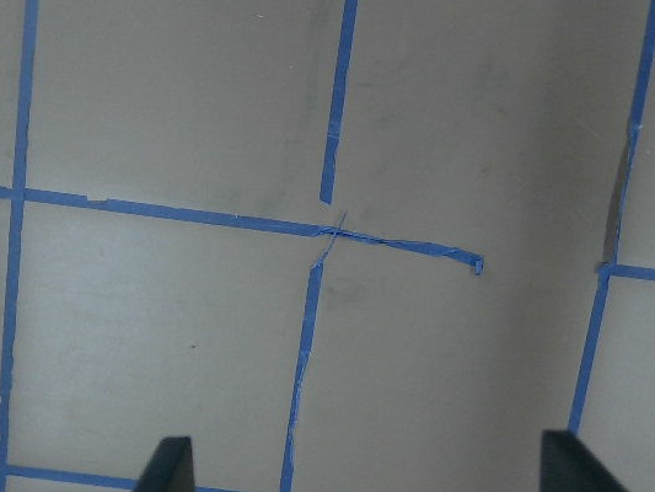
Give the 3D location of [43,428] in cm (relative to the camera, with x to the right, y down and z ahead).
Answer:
(-24.2, 15.6, 48.3)

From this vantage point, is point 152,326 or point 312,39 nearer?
point 312,39

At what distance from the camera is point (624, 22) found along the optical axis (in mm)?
445

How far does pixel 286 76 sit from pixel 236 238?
0.13 meters

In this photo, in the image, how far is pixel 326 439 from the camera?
490 millimetres

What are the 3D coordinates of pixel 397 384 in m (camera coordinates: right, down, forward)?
(0.059, 0.117, 0.485)

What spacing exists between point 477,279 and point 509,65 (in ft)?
0.56

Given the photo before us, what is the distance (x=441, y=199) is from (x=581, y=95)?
13.7 cm

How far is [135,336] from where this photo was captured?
1.551ft

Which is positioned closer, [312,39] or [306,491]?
[312,39]

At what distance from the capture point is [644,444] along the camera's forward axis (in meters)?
0.50

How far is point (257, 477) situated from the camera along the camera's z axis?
494mm

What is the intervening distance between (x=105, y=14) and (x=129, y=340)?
0.851 ft

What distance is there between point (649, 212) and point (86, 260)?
46.1cm

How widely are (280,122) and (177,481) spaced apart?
35.4 centimetres

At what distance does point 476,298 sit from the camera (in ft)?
1.56

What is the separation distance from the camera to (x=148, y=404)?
0.48 metres

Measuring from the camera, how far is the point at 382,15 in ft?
1.44

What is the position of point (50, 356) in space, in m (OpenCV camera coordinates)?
(-0.231, 0.092, 0.474)

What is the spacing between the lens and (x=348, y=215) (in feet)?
1.52
